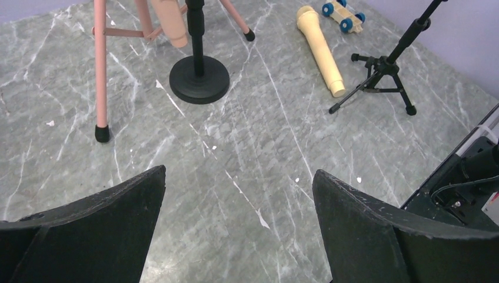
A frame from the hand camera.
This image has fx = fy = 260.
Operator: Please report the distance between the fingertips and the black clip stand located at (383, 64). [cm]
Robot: about 40.9 centimetres
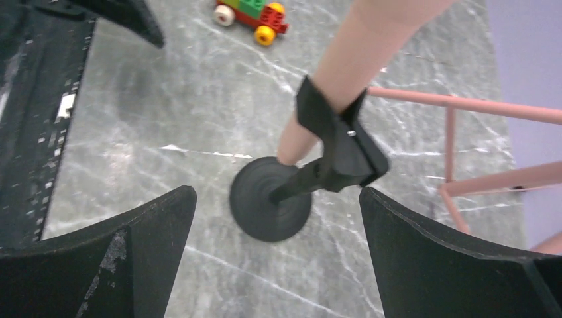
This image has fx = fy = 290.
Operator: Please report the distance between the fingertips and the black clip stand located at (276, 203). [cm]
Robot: about 21.8 centimetres
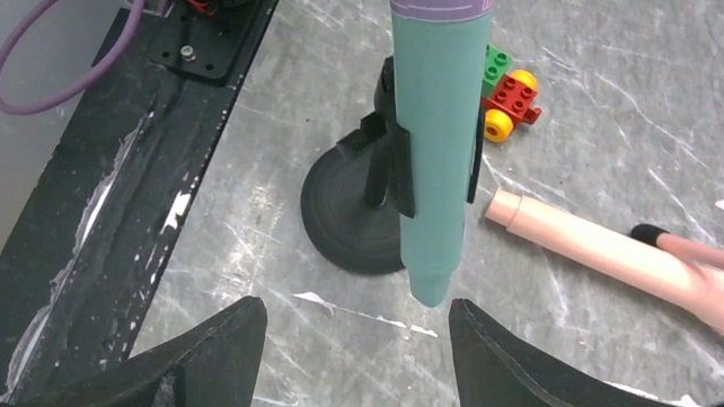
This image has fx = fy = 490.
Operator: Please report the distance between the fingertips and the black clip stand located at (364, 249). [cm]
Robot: about 22.9 centimetres
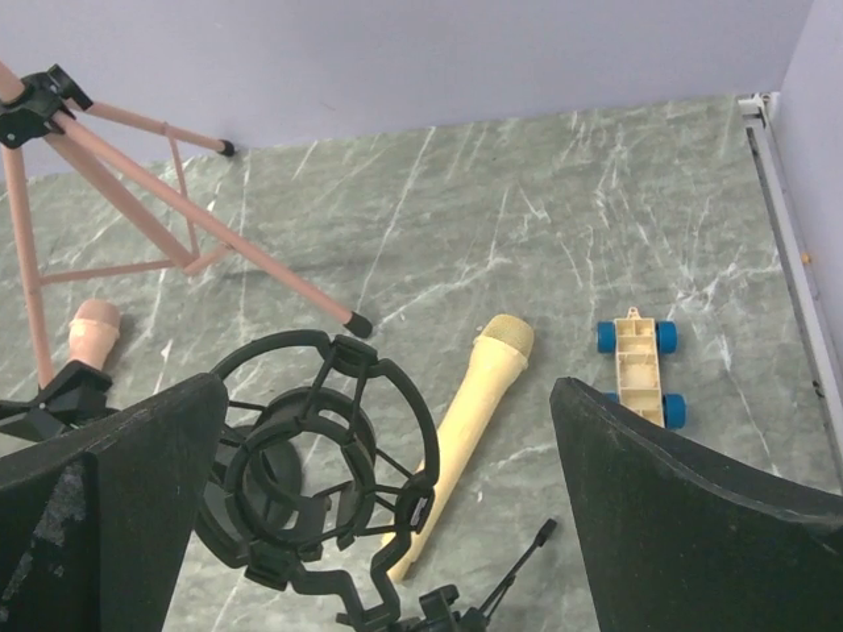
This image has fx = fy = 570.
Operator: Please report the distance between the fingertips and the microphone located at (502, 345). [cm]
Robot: about 33.6 centimetres
